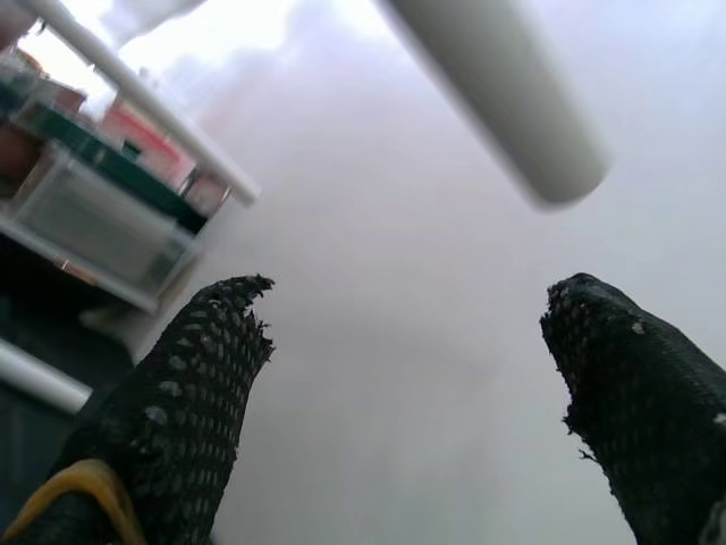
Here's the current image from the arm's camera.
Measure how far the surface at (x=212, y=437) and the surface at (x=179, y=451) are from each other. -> Roughly 0.8 cm.
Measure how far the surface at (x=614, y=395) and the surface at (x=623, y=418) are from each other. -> Roughly 0.4 cm.
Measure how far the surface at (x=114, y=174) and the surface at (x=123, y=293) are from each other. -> Roughly 20.5 cm.
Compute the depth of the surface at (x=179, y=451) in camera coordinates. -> The camera is 6.1 cm from the surface at (x=179, y=451).
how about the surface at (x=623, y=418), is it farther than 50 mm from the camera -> Yep.
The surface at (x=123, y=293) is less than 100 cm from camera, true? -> Yep.
